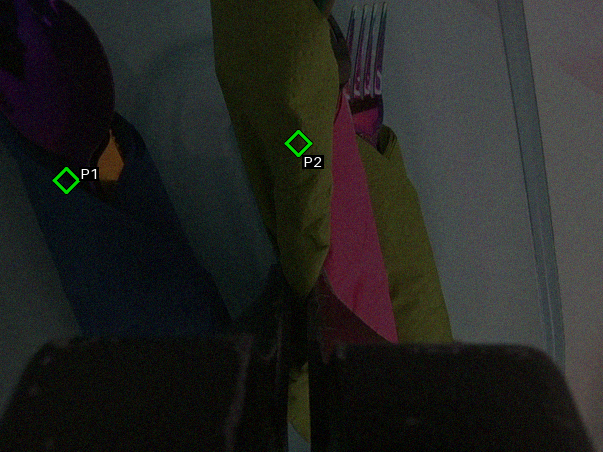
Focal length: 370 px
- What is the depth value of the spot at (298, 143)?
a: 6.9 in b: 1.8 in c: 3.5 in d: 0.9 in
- c
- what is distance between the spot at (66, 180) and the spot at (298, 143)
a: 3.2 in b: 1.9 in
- a
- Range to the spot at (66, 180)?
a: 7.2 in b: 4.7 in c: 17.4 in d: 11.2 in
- b
